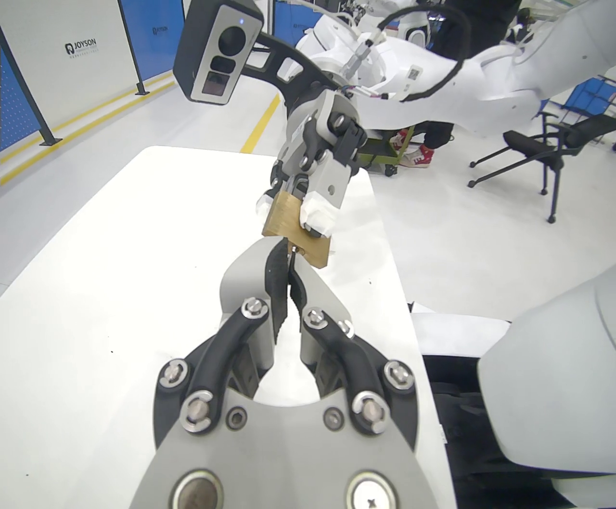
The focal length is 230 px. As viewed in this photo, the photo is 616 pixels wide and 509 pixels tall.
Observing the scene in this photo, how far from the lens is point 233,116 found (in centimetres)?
238.4

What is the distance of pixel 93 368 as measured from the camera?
24.9cm

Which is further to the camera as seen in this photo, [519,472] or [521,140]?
[521,140]

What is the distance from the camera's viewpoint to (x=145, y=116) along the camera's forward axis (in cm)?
218.8

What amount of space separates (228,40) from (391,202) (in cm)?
163.5

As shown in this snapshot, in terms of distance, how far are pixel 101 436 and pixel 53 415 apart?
0.202ft

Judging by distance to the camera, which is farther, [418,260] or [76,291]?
[418,260]

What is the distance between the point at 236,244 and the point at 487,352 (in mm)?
431

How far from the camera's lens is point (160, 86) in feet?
9.169

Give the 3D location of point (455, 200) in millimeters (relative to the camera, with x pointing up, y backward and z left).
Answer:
(422, -1678, -1230)

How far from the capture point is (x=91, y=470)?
0.189 m

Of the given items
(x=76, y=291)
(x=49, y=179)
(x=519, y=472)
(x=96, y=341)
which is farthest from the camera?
(x=49, y=179)

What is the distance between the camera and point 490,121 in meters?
0.344

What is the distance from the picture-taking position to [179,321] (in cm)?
29.7

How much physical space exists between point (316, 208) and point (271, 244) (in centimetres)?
3.9

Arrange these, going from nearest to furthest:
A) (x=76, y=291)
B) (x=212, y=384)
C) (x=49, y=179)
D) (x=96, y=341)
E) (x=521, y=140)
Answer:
(x=212, y=384)
(x=96, y=341)
(x=76, y=291)
(x=49, y=179)
(x=521, y=140)

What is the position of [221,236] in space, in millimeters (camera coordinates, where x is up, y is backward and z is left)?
(35, -403, 123)

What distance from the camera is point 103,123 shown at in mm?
2019

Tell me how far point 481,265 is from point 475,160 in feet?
4.867

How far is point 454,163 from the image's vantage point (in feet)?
6.821

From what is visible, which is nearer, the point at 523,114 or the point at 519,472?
the point at 523,114

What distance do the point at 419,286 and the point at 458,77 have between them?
3.338 ft

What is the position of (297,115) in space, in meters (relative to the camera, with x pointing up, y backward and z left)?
(0.119, -0.191, -0.005)
